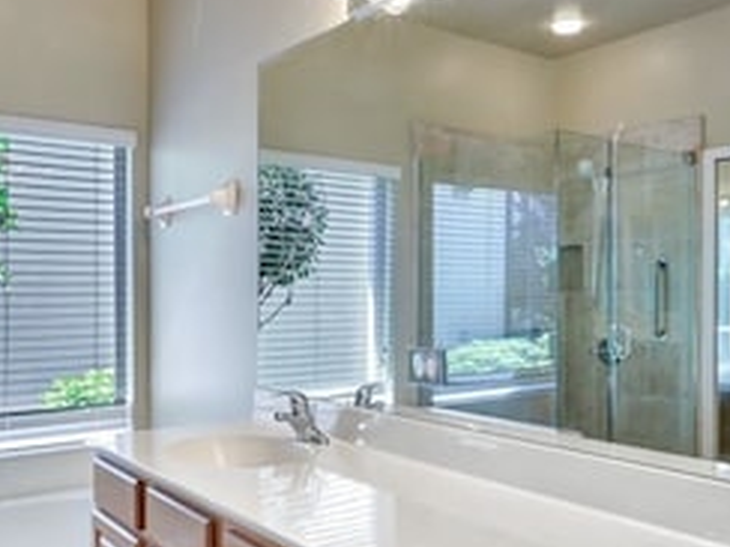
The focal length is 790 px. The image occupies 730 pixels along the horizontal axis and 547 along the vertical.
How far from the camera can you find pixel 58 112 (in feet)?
10.1

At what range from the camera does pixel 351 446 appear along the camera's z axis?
6.72ft

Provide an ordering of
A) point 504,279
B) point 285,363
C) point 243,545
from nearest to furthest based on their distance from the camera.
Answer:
1. point 243,545
2. point 504,279
3. point 285,363

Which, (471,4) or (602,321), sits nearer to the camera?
(602,321)

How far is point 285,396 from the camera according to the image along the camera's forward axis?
2286mm

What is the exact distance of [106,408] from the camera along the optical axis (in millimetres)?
3167

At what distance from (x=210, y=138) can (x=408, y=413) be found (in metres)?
1.29

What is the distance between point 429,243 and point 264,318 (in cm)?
68

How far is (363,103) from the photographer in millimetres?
2106

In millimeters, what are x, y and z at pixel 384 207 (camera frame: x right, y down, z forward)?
(56, -165, 2049)

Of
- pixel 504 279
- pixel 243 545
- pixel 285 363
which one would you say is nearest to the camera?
pixel 243 545

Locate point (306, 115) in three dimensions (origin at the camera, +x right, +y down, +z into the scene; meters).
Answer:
(-0.16, -0.44, 2.26)

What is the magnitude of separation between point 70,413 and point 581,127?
7.72ft

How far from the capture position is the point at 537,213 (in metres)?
1.67

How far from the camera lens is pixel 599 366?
4.93ft

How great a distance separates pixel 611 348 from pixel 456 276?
1.61ft

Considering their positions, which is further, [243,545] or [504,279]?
[504,279]

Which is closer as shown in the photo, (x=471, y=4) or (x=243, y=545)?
(x=243, y=545)

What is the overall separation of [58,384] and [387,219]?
1.71 metres

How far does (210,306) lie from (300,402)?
725mm

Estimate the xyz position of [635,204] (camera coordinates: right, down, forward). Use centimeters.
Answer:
(51, -13, 146)

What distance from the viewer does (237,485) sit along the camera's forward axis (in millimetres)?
1642

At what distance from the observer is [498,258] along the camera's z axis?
5.84 ft
